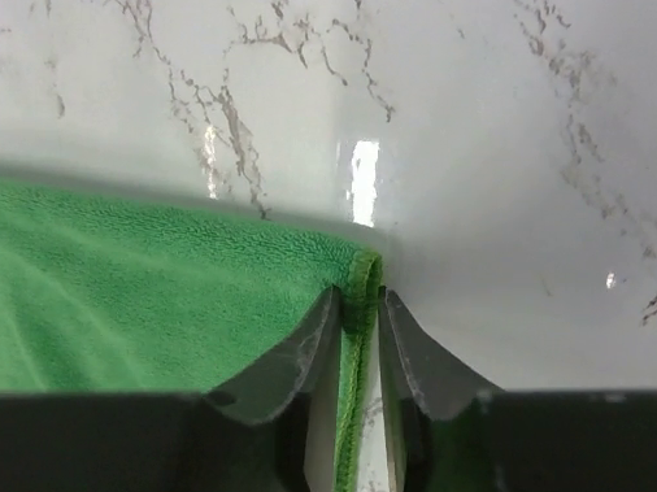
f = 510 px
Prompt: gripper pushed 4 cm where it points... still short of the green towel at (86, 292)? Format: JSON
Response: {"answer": false}

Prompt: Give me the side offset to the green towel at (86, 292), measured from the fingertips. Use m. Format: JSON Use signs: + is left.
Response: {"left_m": 0.10}

